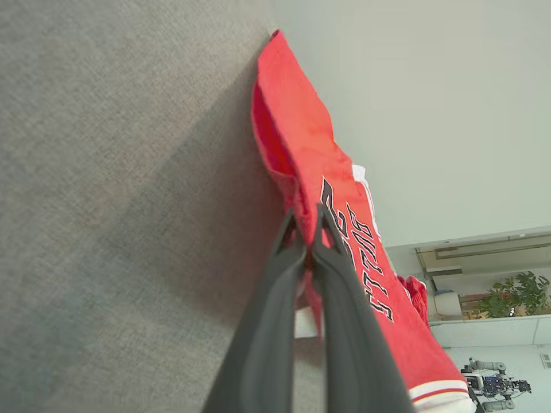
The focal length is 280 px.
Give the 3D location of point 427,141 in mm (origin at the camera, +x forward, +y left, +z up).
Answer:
(699, -400, 172)

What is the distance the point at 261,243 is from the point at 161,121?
0.102 m

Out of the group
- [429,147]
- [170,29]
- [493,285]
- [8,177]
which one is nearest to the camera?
[8,177]

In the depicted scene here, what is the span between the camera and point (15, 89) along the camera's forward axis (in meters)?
0.105

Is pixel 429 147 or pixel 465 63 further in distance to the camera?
pixel 429 147

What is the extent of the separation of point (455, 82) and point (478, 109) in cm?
9.5

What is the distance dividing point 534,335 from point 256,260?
348.4 cm

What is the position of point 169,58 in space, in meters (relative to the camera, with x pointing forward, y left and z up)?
(0.163, 0.062, 0.086)

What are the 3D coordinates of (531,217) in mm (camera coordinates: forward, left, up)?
(785, -789, -36)

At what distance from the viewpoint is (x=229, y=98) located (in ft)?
0.652

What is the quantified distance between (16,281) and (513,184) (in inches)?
38.98

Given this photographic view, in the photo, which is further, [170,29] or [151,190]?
[170,29]

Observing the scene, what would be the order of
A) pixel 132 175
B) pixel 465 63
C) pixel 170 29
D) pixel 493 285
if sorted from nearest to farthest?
pixel 132 175
pixel 170 29
pixel 465 63
pixel 493 285

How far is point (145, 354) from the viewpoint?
13.5cm

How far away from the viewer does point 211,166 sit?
175 millimetres

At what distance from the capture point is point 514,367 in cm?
244.0

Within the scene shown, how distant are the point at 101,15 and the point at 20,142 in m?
0.076

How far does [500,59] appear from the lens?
0.534 m

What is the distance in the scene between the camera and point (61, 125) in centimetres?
11.6

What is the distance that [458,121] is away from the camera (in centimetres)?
64.4

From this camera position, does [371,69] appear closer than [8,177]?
No

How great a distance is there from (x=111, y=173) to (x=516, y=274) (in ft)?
14.154

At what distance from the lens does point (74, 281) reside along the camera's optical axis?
115mm
